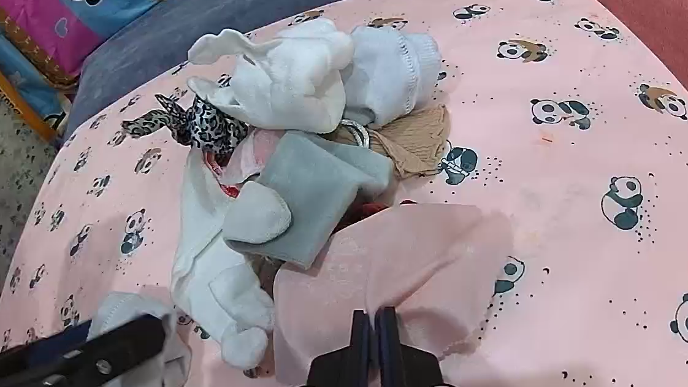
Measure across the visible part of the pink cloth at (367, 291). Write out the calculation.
Physical span ≈ 8.8 cm
Opposite edges: (275, 309), (503, 265)
Span in the image = √((503 − 275)² + (309 − 265)²) = 232 px
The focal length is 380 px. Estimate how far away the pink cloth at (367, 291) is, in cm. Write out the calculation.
Distance from the camera = focal length × physical span / span in the image = 380 × 8.8 / 232 = 14.4 cm
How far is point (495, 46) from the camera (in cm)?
23.2
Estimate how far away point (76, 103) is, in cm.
47.6
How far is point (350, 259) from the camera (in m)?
0.140
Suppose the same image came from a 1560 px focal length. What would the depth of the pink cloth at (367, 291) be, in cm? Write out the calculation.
Distance from the camera = focal length × physical span / span in the image = 1560 × 8.8 / 232 = 59.2 cm
